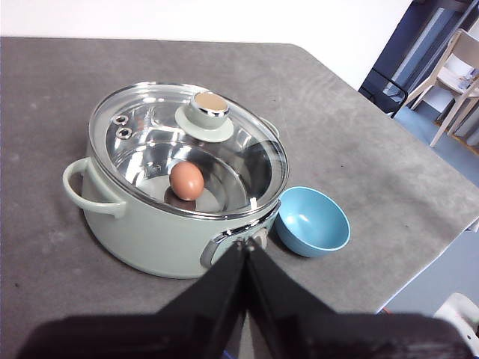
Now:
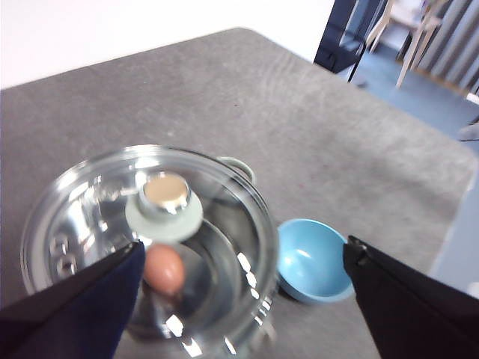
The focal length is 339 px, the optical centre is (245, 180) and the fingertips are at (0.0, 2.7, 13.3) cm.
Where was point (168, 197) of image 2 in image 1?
[211, 108]
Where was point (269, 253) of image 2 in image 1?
[278, 184]
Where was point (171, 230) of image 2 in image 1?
[206, 134]
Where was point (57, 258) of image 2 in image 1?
[117, 125]
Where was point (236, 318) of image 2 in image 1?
[239, 213]
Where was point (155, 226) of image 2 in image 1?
[195, 127]
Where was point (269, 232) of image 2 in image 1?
[282, 170]
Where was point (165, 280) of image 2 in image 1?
[187, 188]
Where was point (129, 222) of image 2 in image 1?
[177, 120]
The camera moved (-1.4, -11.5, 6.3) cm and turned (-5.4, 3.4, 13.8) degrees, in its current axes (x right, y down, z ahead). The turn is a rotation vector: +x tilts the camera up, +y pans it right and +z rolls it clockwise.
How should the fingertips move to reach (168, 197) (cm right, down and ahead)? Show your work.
In image 1: (211, 108)
Lens distortion: small
Without the rotation = (211, 108) rotated by (5.4, -3.4, -13.8) degrees = (169, 86)
Parallax in y = 86 - 197 = -111 px
Pixels from centre = 86 - 180 = -94 px
Depth = (focal length * move down - pixels from centre * move ahead) / parallax = (339 * (-11.5) - (-94) * 6.3) / (-111) = (-3898.5 - (-592.2)) / (-111) = -3306.3 / (-111) = 29.8 cm
Right of the camera = (x - centre x) * depth / focal length = (168 - 245) * 29.8 / 339 = -6.8 cm
Down from the camera = (y - centre y) * depth / focal length = (197 - 180) * 29.8 / 339 = 1.5 cm
From the fingertips = (right, down, depth) - fingertips = (-6.8, 1.5, 29.8) - (0.0, 2.7, 13.3) = (-6.8, -1.2, 16.5) cm
If I closed now, would that point be between the fingertips? no
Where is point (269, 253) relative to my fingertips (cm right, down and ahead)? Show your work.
In image 1: (278, 184)
Lens distortion: small
Without the rotation = (278, 184) rotated by (5.4, -3.4, -13.8) degrees = (254, 147)
Parallax in y = 147 - 253 = -106 px
Pixels from centre = 147 - 180 = -33 px
Depth = (focal length * move down - pixels from centre * move ahead) / parallax = (339 * (-11.5) - (-33) * 6.3) / (-106) = (-3898.5 - (-207.9)) / (-106) = -3690.6 / (-106) = 34.8 cm
Right of the camera = (x - centre x) * depth / focal length = (269 - 245) * 34.8 / 339 = 2.5 cm
Down from the camera = (y - centre y) * depth / focal length = (253 - 180) * 34.8 / 339 = 7.5 cm
From the fingertips = (right, down, depth) - fingertips = (2.5, 7.5, 34.8) - (0.0, 2.7, 13.3) = (2.5, 4.8, 21.5) cm
If I closed now, would that point be between the fingertips? no
